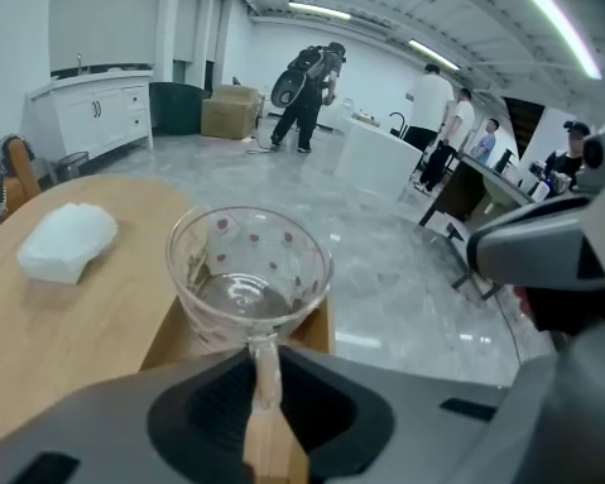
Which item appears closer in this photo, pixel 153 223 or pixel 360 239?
pixel 153 223

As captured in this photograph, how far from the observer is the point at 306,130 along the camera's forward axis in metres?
2.234

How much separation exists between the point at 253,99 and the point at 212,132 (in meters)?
0.761

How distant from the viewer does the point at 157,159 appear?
135.6 cm

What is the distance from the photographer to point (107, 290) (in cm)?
14.5

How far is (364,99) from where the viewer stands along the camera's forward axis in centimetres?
449.7

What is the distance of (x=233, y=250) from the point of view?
13.5 centimetres

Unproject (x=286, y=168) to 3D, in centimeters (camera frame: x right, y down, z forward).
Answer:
(-14.6, -71.7, 180.7)

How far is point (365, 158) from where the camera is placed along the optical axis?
1825mm

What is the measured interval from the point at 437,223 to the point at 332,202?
1.396 metres

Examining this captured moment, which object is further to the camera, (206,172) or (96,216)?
(206,172)

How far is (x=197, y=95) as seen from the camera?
1.772 m

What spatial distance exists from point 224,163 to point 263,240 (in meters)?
1.730

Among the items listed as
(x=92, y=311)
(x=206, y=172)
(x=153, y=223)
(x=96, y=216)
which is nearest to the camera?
(x=92, y=311)

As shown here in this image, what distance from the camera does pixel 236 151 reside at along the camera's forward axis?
1.895m

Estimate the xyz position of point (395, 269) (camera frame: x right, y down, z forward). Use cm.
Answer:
(56.8, 16.1, 112.4)

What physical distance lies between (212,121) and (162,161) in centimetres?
105.3

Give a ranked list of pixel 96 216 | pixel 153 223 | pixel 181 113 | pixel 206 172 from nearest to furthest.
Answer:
pixel 96 216 → pixel 153 223 → pixel 206 172 → pixel 181 113

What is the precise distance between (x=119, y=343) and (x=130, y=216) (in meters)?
0.215

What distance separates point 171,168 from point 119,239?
1.472 meters

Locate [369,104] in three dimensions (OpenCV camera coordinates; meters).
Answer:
(1.906, -3.676, 4.563)

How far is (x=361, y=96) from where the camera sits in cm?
445.9

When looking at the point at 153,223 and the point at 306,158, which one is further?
the point at 306,158
